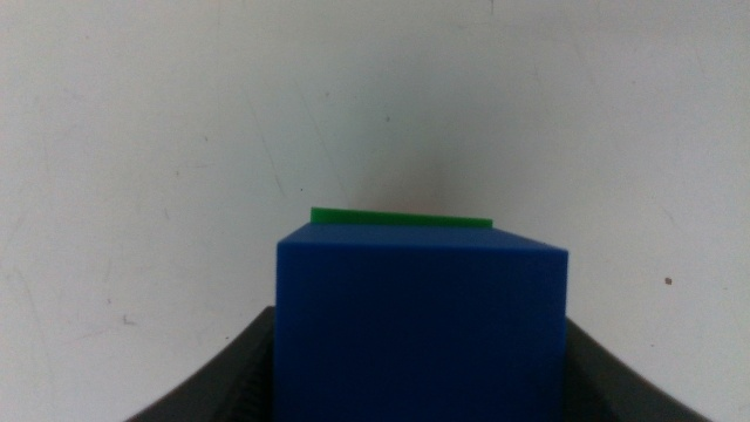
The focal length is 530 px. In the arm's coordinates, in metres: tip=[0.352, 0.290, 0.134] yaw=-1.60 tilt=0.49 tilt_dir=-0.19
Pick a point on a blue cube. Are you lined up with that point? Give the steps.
Blue cube: at (420, 334)
Going straight down, the gripper lands at: (400, 356)
Gap right in the image ≈ 0.001 m
Gap up in the image ≈ 0.007 m
Image right, in the arm's axes = (cos(yaw), sin(yaw)) = (cos(-1.60), sin(-1.60)) = (-0.029, -1.000)
Image up, in the arm's axes = (-sin(yaw), cos(yaw)) = (1.000, -0.029)
Move = gap right × image right + gap up × image up = 0.001 × (-0.029, -1.000) + 0.007 × (1.000, -0.029) = (0.007, -0.001) m
Goal = tip + move = (0.352, 0.290) + (0.007, -0.001) = (0.359, 0.289) m
Distance to move = √(0.007² + (-0.001)²) = 0.007 m
Lined up (within 0.02 m)? 0.007 < 0.02, so yes
